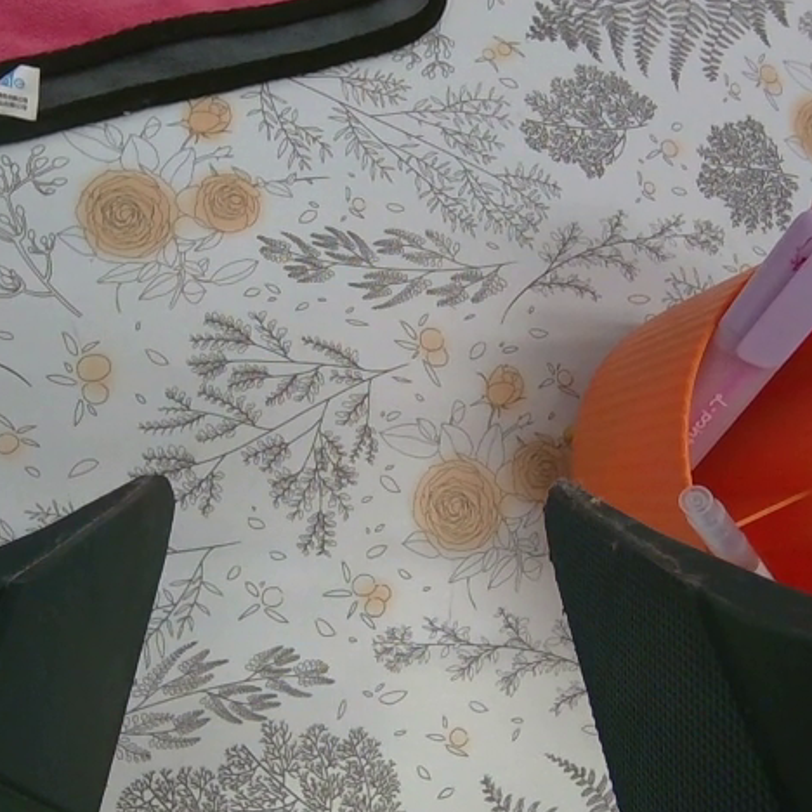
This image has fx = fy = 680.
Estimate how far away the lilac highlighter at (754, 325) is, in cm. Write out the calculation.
Actual size ≈ 2.2 cm
Opposite edges: (731, 306), (788, 354)
Size in pixels = √((788 − 731)² + (354 − 306)²) = 75 px
Depth = focal length × actual size / size in pixels = 680 × 2.2 / 75 = 19.9 cm
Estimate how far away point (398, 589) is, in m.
0.28
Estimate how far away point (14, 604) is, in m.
0.08
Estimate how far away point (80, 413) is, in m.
0.26
